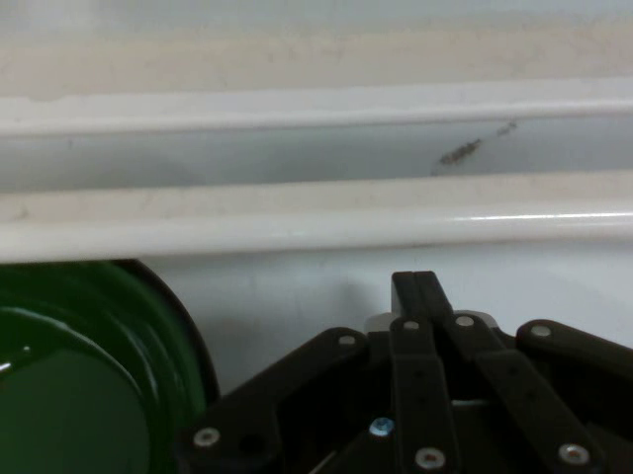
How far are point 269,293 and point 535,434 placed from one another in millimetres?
174

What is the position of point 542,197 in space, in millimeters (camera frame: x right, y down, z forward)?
(67, -11, 179)

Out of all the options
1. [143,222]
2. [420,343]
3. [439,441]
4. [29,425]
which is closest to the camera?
[439,441]

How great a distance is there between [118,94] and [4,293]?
0.114 m

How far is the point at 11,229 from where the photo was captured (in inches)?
7.08

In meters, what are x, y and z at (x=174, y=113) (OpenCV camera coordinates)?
(-0.035, -0.030, 0.146)

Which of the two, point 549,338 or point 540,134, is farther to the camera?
point 540,134

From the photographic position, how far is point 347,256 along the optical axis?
0.867 feet

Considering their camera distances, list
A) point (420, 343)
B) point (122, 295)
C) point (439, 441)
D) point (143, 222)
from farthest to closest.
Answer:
point (122, 295), point (143, 222), point (420, 343), point (439, 441)

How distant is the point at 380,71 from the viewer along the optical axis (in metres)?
0.153

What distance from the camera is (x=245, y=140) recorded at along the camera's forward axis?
0.285 metres

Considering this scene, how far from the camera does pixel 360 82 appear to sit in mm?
151

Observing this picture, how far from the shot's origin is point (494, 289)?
0.847 ft

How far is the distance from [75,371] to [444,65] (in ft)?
0.606

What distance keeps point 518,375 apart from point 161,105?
10.1 cm

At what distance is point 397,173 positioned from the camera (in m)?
0.274

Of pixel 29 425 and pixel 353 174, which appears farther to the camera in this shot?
pixel 353 174

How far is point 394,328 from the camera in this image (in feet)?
0.472

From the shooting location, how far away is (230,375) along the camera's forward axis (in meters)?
0.253

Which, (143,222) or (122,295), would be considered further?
(122,295)

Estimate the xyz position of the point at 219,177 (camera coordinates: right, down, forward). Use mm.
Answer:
(-46, -28, 280)

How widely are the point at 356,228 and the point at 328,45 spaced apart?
0.172ft

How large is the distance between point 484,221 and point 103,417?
0.165m
